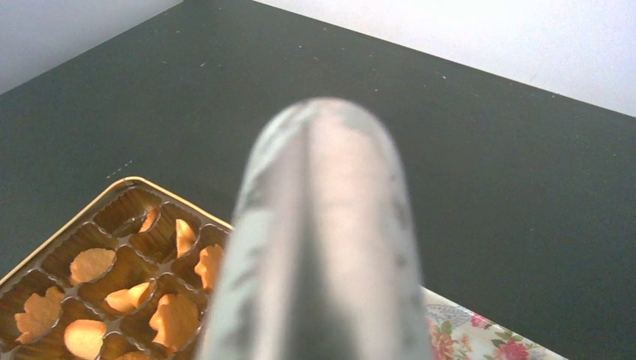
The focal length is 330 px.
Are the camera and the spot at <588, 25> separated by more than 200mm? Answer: Yes.
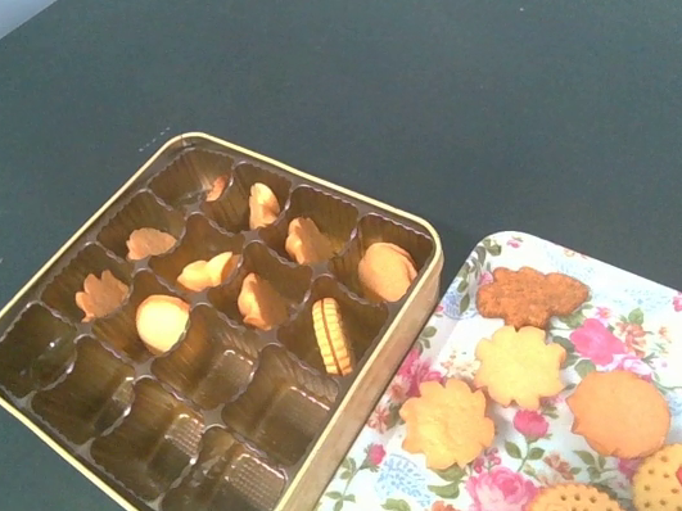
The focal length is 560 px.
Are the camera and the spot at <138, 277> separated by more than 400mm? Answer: No.
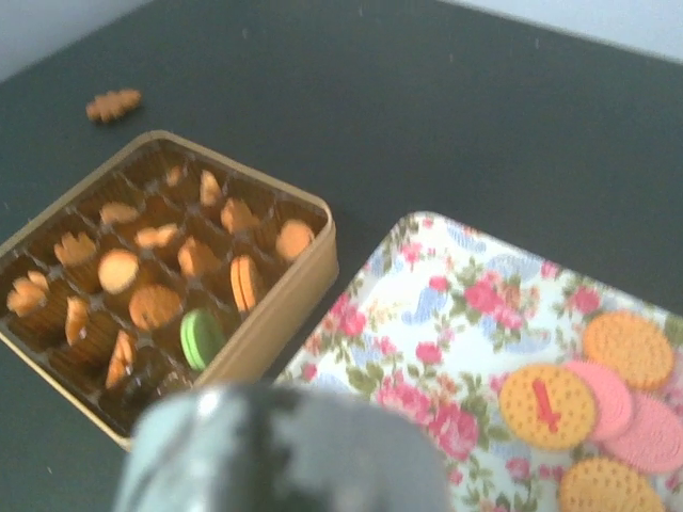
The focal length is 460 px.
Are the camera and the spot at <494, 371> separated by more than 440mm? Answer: No.
